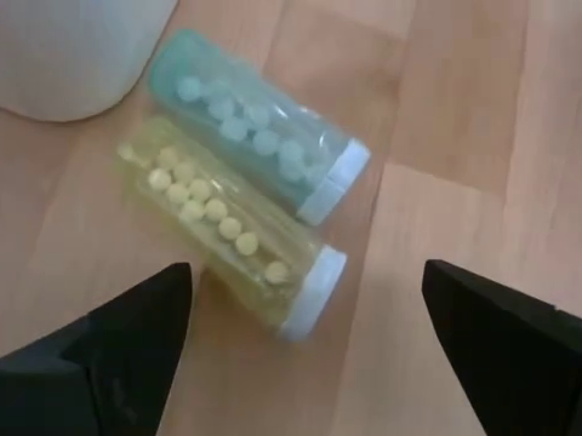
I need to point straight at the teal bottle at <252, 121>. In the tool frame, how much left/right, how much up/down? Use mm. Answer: left by 17; up by 42
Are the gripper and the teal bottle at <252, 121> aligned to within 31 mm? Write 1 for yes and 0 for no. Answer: 0
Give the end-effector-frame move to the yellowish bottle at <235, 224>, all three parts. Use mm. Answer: left by 21; up by 18; back by 1
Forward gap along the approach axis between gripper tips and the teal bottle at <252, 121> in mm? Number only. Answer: 17
